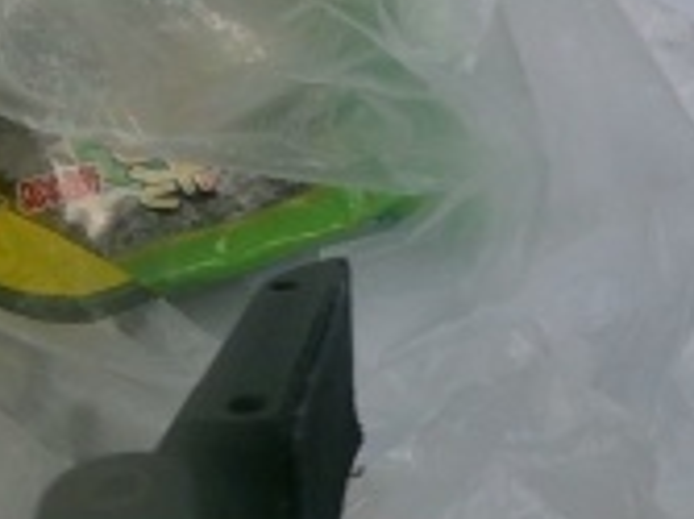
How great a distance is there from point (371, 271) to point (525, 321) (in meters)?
0.038

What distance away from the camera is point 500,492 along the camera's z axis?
19.5cm

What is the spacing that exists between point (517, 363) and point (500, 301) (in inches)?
0.60

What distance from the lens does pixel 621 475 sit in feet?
0.627

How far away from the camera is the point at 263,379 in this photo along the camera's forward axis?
0.258ft

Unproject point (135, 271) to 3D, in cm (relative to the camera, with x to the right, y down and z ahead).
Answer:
(-4.9, 0.3, 22.2)

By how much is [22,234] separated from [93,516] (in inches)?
6.40

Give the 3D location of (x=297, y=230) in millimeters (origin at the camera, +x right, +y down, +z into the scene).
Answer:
(-11, -7, 221)

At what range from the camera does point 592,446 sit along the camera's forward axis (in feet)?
0.637

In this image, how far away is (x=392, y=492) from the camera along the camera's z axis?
0.656 ft

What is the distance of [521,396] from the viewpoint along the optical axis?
0.200 meters

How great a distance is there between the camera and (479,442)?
0.199 meters

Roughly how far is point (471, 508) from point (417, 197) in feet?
0.239

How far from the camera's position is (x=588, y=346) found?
0.662 feet

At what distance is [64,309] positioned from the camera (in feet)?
0.709

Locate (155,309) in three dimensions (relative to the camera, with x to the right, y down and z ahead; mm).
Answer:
(-45, 12, 223)
